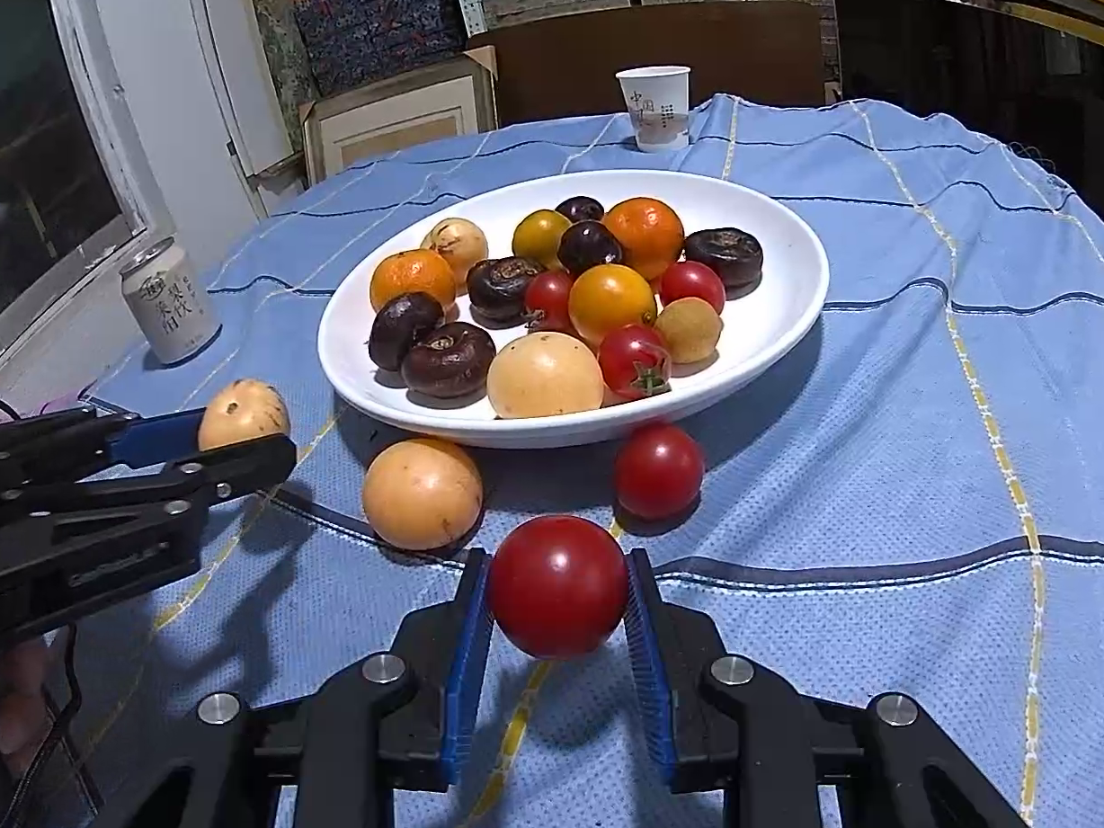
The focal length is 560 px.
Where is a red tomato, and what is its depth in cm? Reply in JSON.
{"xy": [557, 584], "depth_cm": 10.8}
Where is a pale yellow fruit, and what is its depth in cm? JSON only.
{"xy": [243, 414], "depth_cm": 18.0}
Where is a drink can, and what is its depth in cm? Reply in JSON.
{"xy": [168, 304], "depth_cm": 33.5}
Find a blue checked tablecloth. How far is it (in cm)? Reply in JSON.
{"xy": [962, 461], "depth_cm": 17.0}
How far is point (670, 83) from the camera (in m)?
0.44
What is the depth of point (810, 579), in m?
0.15
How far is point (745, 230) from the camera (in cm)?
29.2
